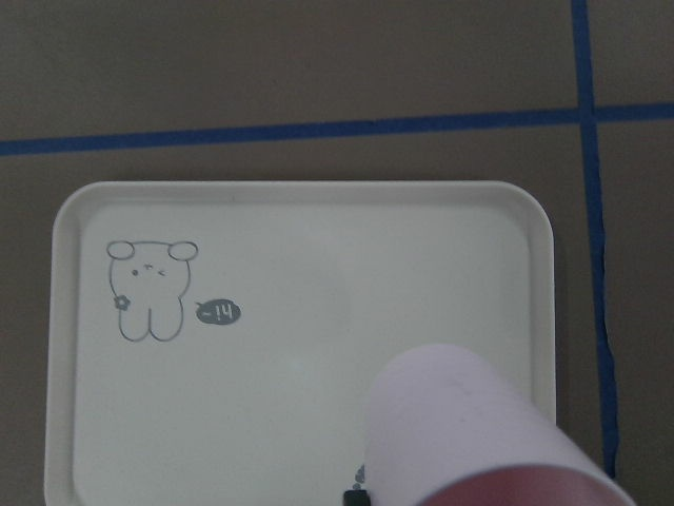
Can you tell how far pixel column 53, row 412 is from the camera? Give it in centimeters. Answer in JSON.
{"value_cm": 31}
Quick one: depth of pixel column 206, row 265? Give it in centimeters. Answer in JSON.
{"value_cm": 31}
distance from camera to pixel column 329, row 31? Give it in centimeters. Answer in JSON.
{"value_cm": 32}
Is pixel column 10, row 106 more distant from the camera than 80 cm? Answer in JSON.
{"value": false}
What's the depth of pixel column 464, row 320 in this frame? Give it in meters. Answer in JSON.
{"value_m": 0.30}
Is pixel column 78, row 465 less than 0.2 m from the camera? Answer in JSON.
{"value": false}
